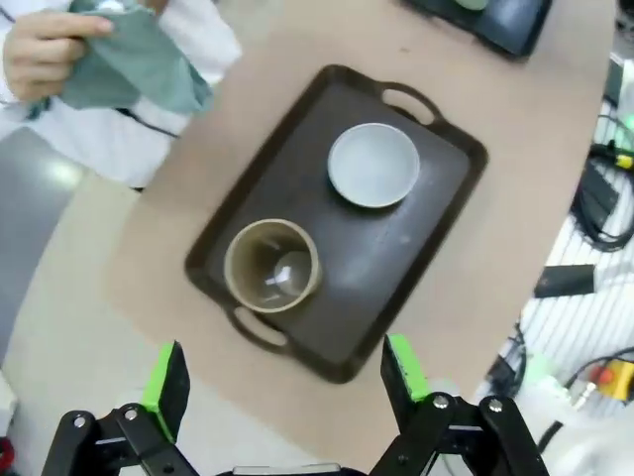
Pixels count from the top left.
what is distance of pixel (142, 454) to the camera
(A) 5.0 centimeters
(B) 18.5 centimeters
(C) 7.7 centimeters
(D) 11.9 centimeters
C

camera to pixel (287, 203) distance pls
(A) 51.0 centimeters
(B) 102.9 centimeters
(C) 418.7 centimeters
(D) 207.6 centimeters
A

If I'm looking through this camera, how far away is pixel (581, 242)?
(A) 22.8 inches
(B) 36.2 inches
A

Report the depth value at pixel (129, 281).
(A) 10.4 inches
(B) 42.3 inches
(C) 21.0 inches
C

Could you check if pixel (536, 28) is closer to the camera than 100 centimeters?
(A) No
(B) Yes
B

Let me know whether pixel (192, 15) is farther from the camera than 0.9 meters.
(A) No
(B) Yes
A

